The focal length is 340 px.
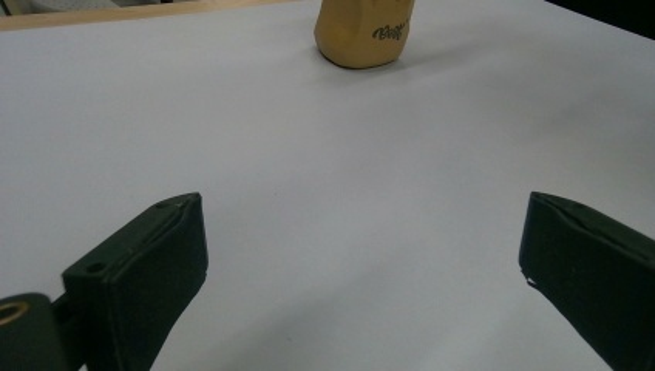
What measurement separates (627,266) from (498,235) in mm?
125

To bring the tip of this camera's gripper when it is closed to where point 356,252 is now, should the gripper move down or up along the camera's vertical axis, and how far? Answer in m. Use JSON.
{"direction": "down", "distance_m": 0.025}

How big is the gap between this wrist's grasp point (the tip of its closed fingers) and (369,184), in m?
0.086

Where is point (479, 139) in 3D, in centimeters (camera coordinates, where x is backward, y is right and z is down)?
(-24.4, 11.1, -3.3)

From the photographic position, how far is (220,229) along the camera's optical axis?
16.3 cm

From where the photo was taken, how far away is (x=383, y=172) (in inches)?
8.15

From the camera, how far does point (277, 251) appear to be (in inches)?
6.25

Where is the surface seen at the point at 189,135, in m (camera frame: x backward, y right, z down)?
(-0.211, -0.087, -0.032)

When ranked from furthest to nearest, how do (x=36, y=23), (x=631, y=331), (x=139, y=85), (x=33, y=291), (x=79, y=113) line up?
1. (x=36, y=23)
2. (x=139, y=85)
3. (x=79, y=113)
4. (x=33, y=291)
5. (x=631, y=331)

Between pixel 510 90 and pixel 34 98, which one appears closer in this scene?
pixel 34 98

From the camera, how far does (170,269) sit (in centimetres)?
7.2

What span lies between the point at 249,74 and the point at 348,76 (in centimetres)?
8.3

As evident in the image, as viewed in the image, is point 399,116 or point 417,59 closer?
point 399,116

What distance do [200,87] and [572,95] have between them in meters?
0.333

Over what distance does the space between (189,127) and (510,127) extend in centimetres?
23.7

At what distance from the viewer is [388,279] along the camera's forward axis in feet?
0.508

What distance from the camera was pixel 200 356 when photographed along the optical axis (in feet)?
0.403

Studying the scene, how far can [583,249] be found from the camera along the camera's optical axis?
0.071 m

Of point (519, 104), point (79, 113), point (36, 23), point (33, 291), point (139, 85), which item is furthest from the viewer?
point (36, 23)

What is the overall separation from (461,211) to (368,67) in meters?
0.168

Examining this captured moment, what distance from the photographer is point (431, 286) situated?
6.08 inches

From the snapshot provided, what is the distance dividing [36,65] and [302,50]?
207 millimetres

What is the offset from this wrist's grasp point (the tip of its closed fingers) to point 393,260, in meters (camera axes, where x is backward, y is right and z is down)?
(-0.049, 0.022, 0.029)

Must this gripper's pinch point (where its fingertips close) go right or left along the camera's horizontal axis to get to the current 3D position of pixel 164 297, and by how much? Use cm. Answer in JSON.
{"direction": "left", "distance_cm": 4.4}

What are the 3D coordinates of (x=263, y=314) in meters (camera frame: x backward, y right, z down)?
(-0.137, -0.026, 0.053)

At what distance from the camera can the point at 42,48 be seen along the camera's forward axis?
264mm

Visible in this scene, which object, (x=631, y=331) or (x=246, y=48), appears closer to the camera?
(x=631, y=331)
